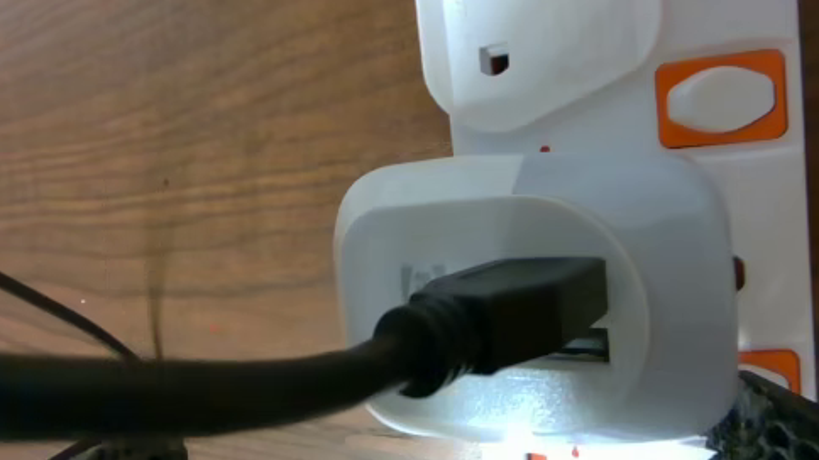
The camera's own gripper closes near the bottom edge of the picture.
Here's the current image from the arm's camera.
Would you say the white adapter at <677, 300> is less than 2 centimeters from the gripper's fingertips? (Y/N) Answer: N.
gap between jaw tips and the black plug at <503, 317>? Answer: 5.1 centimeters.
